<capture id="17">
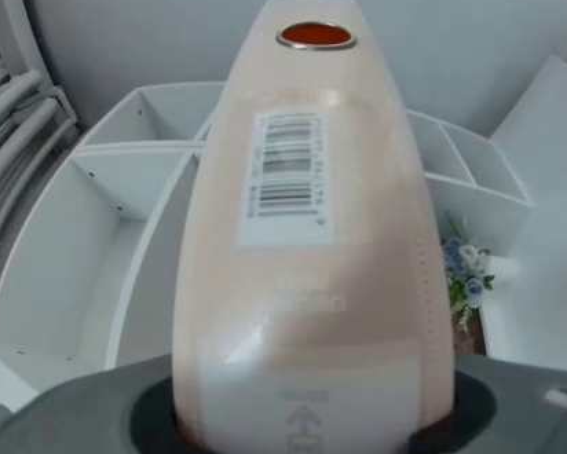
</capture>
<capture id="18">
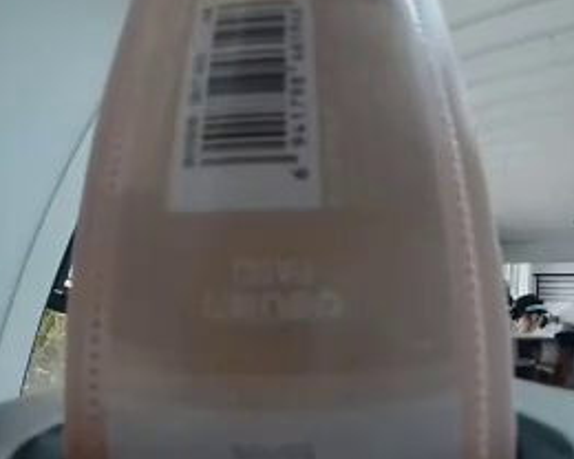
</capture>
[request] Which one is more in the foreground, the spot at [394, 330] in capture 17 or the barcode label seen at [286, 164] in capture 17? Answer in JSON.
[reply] {"value": "spot at [394, 330] in capture 17"}
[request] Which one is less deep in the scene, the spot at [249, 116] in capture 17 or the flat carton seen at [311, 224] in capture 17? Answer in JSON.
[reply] {"value": "flat carton seen at [311, 224] in capture 17"}
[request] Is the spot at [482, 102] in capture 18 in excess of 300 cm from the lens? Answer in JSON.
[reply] {"value": false}
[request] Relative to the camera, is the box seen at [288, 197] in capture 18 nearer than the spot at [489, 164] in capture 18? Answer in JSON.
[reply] {"value": true}
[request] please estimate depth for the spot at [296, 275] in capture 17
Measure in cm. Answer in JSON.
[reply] {"value_cm": 6.6}
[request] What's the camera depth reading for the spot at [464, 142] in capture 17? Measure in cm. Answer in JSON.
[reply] {"value_cm": 51.0}
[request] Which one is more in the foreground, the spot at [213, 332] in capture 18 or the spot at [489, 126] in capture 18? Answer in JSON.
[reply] {"value": "spot at [213, 332] in capture 18"}
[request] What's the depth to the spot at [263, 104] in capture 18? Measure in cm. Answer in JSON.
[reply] {"value_cm": 8.0}
